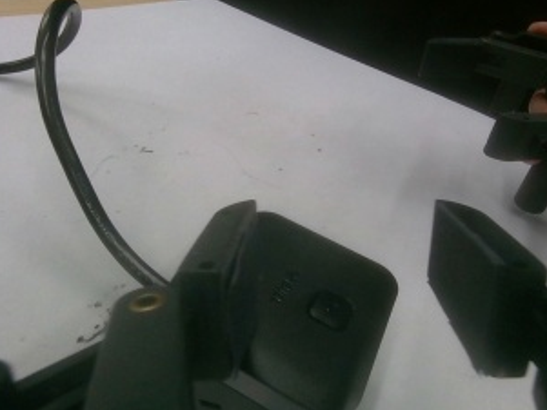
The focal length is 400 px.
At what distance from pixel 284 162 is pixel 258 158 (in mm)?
18

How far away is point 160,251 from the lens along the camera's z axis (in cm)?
19.9

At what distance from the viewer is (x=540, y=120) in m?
0.169

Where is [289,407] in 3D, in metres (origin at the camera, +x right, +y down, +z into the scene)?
(0.004, 0.051, 0.099)

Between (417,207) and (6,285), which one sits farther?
(417,207)

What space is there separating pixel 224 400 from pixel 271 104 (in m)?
0.273

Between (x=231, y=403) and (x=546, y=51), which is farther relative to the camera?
(x=546, y=51)

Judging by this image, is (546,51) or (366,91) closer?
(546,51)

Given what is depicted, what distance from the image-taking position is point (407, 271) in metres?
0.221

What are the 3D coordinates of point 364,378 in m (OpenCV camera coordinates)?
(0.025, 0.047, 0.104)

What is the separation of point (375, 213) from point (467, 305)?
7.18 inches

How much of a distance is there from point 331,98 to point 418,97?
0.121 metres

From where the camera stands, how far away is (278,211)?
0.782 feet

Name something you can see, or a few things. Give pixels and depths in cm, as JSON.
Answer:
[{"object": "cube", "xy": [313, 316], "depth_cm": 11.5}]

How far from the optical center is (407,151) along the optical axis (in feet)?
1.088

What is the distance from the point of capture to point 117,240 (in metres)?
0.164

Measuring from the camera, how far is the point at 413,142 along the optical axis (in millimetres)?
346

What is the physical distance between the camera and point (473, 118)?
422 millimetres
